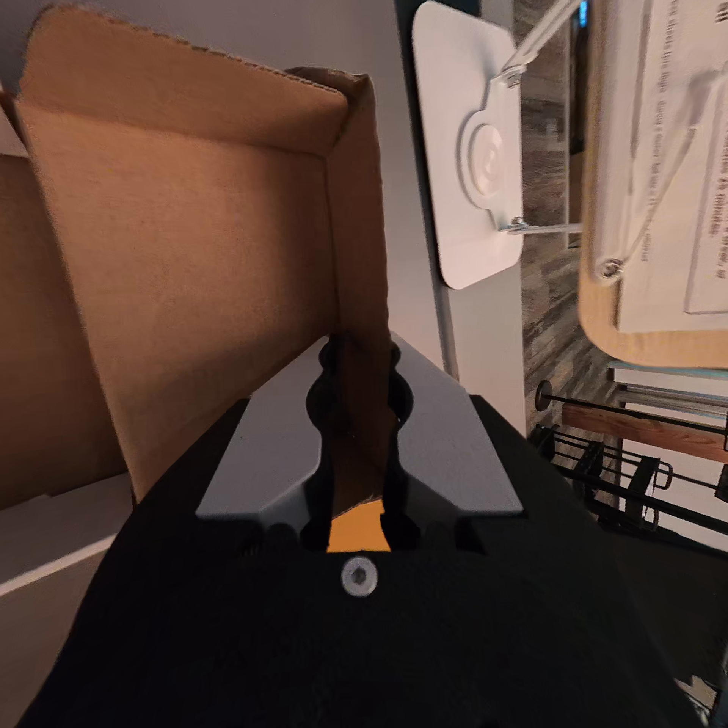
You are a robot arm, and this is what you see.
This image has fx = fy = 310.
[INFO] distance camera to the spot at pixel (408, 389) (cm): 10
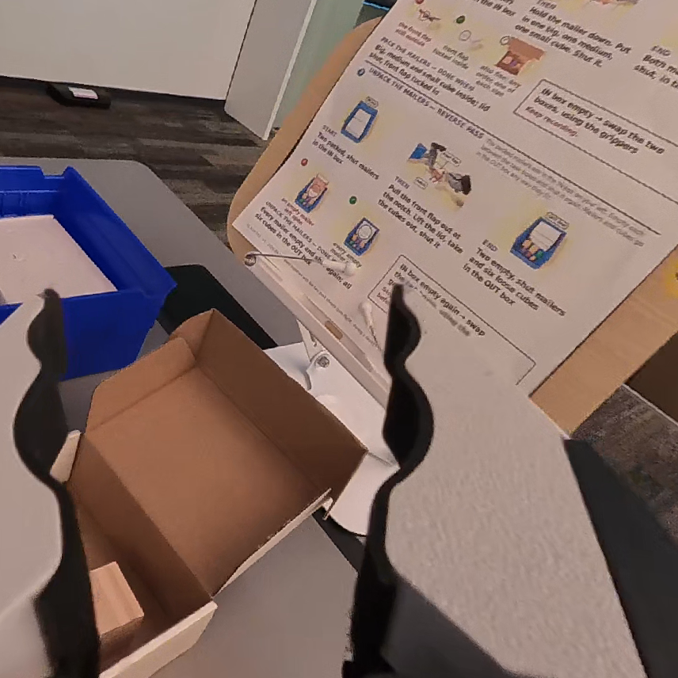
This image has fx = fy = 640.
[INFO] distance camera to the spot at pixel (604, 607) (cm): 7
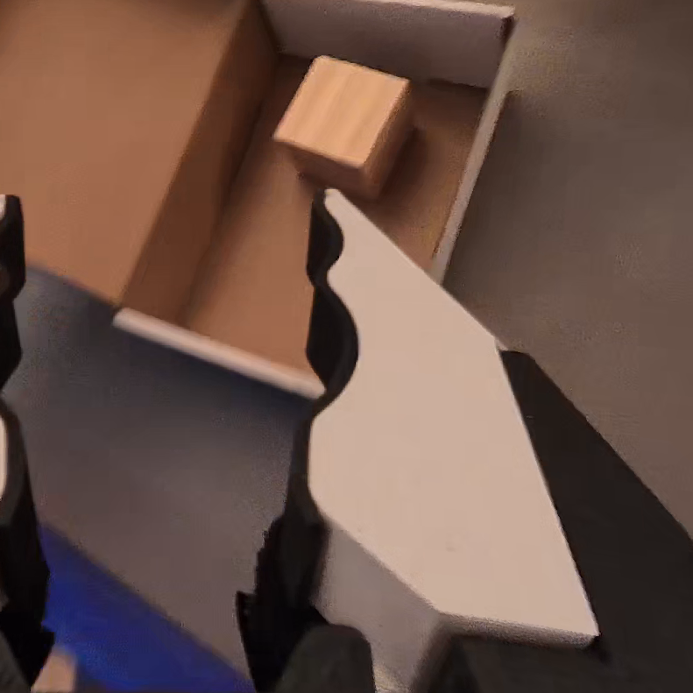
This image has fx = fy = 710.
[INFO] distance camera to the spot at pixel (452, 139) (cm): 31
